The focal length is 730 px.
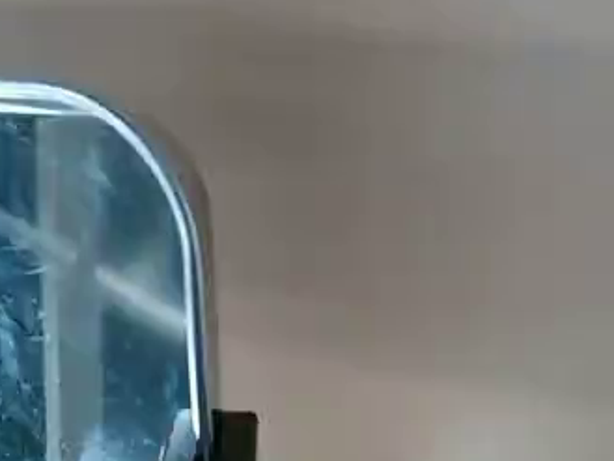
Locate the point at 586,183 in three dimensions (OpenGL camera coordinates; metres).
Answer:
(0.159, 0.027, -0.423)

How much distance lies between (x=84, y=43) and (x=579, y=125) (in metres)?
0.295

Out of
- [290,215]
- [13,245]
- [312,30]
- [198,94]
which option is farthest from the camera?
[290,215]

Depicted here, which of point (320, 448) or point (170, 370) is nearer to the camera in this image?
point (170, 370)

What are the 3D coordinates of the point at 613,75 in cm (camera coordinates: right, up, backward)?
(16.3, 8.3, -39.1)

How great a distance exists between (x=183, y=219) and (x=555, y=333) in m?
0.394

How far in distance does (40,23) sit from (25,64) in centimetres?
3.1

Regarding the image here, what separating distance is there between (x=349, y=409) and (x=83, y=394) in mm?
373

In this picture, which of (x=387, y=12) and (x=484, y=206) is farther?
(x=484, y=206)

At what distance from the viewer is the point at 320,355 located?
518mm

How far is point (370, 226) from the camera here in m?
0.460

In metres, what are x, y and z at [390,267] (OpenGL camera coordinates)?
(0.053, -0.023, -0.473)

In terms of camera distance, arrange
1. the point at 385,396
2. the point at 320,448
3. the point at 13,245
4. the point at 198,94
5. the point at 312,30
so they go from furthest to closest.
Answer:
the point at 320,448 → the point at 385,396 → the point at 198,94 → the point at 312,30 → the point at 13,245

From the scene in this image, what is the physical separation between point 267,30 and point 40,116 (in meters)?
0.273

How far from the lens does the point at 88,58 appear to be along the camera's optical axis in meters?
0.438

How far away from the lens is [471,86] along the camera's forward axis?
1.331 ft

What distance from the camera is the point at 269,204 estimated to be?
0.464m

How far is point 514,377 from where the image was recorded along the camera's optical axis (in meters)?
0.498

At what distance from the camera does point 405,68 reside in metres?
0.407

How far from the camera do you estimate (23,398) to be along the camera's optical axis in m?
0.194

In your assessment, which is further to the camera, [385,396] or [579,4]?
[385,396]

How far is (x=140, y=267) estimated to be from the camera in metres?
0.164

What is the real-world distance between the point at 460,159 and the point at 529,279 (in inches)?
3.61
